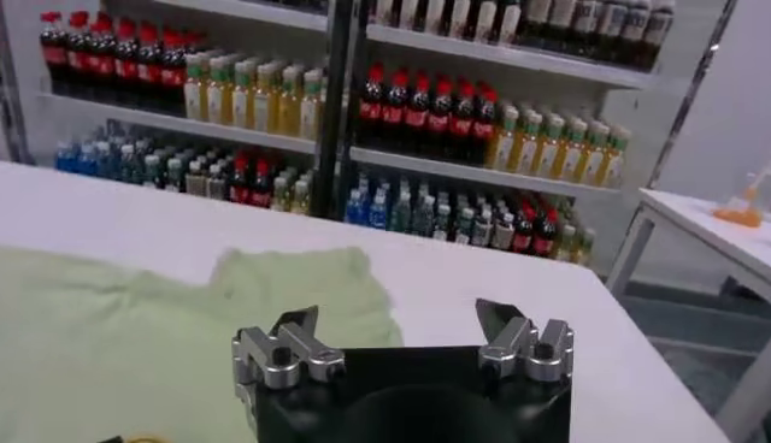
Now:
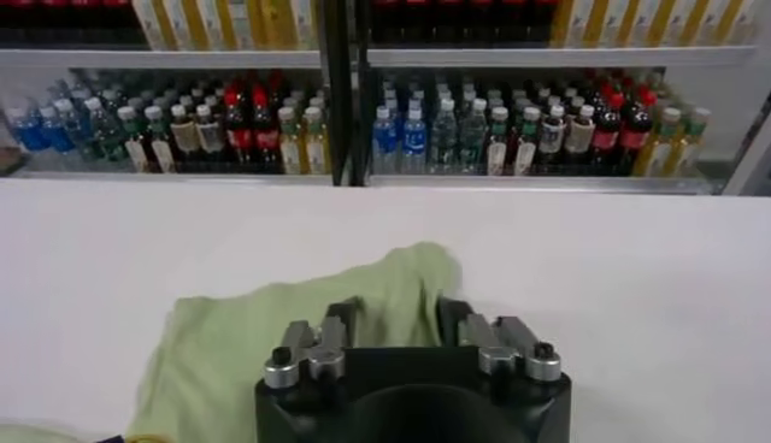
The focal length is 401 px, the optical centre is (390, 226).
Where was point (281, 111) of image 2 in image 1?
[276, 179]
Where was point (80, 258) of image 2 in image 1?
[169, 223]
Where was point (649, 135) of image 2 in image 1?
[554, 243]
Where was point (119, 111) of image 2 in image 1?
[146, 158]
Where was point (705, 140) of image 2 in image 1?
[593, 253]
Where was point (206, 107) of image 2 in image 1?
[217, 167]
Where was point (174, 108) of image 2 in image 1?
[191, 163]
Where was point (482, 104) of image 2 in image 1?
[431, 200]
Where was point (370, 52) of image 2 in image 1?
[352, 149]
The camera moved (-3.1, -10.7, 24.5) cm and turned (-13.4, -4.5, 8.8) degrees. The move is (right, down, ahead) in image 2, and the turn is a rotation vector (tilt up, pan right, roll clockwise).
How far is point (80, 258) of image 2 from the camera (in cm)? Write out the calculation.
Same point in image 1: (169, 223)
Lens distortion: small
With the camera's turn undone = (169, 223) rotated by (13.4, 4.5, -8.8) degrees = (200, 161)
Parallax in x = 200 - 80 = 120 px
Pixels from centre = 200 - 390 = -190 px
Depth = (focal length · move right - pixels from centre · move ahead) / parallax = (401 · (-3.1) - (-190) · 24.5) / 120 = (-1243.1 - (-4655)) / 120 = 3411.9 / 120 = 28.4 cm
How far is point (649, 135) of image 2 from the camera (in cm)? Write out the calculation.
Same point in image 1: (554, 243)
Lens distortion: small
With the camera's turn undone = (554, 243) rotated by (13.4, 4.5, -8.8) degrees = (590, 118)
Parallax in x = 590 - 649 = -59 px
Pixels from centre = 590 - 390 = 200 px
Depth = (focal length · move right - pixels from centre · move ahead) / parallax = (401 · (-3.1) - 200 · 24.5) / (-59) = (-1243.1 - 4900) / (-59) = -6143.1 / (-59) = 104.1 cm
